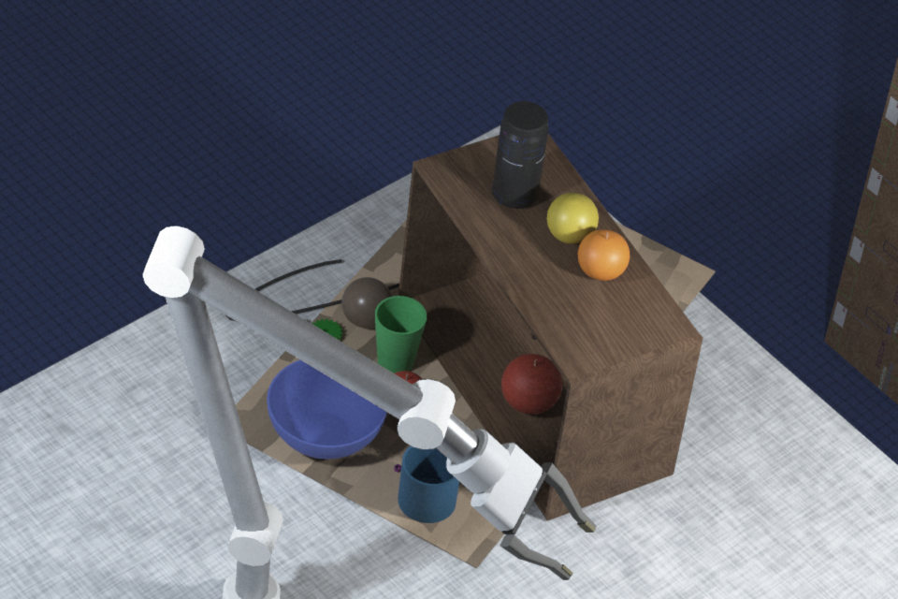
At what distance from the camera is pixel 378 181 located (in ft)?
19.090

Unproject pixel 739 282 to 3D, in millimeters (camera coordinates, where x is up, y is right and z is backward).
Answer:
(31, 523, -5724)

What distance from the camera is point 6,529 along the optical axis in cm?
407.0

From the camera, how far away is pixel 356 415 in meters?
4.236

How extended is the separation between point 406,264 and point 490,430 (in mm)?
268

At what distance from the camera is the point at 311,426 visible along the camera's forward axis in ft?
13.859

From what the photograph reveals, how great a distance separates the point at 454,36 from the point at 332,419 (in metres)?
1.991

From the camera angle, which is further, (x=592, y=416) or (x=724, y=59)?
(x=724, y=59)

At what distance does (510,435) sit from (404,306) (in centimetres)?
22.7

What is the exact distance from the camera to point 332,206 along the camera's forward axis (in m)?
5.765

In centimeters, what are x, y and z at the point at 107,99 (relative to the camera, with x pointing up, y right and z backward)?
(37.1, -63.5, -590.2)

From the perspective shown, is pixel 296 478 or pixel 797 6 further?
pixel 797 6

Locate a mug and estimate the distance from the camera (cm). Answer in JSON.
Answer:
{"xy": [427, 486], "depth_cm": 408.0}

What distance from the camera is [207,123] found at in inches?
231.61

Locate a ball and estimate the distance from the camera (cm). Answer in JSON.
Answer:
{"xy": [572, 217], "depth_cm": 407.3}

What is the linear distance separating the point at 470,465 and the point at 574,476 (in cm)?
45.5

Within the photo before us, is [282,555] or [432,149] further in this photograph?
[432,149]

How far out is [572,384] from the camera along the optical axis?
395.7 centimetres

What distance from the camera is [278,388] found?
13.809ft
